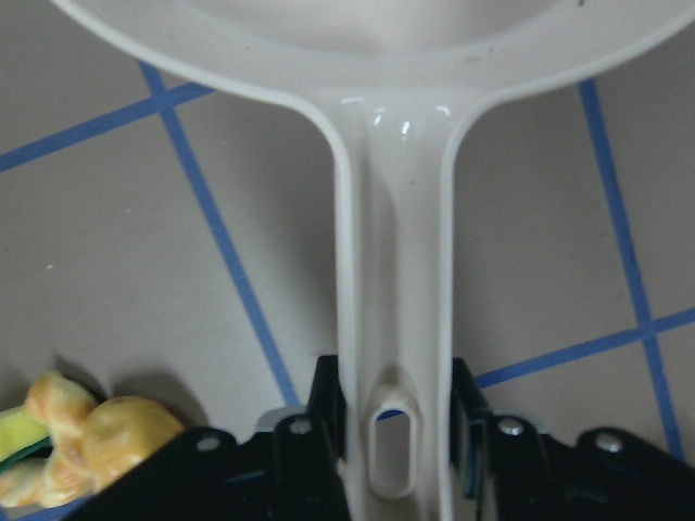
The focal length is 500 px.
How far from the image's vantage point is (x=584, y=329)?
1.058ft

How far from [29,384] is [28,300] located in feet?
0.187

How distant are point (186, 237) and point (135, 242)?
0.105 feet

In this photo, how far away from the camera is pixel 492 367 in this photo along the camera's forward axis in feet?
1.072

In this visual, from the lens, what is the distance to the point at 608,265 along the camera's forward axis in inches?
12.43

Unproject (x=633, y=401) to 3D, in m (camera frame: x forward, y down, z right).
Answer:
(0.331, 0.094, 0.186)

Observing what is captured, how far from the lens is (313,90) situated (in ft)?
0.452

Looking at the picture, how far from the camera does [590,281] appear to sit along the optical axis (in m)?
0.317

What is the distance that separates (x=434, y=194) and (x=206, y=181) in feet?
0.665

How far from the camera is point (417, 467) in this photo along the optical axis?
0.143 metres

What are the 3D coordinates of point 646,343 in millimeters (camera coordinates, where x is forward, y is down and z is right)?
(325, 55, 191)

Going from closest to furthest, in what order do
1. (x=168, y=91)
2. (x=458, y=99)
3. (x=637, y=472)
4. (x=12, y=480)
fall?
(x=637, y=472) → (x=458, y=99) → (x=168, y=91) → (x=12, y=480)

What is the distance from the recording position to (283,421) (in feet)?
0.352

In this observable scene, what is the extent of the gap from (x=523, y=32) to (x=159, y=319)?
0.868ft

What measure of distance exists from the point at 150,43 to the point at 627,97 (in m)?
0.279

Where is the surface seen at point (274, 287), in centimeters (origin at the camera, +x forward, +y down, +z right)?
(31.7, 1.8, -4.9)

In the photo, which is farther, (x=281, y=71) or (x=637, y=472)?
(x=281, y=71)

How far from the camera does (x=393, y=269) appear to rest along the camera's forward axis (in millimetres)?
143

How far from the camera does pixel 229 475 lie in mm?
97

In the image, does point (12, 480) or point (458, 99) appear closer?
point (458, 99)

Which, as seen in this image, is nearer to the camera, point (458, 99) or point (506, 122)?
point (458, 99)

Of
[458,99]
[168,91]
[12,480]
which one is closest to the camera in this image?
[458,99]

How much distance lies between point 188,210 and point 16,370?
0.158 metres
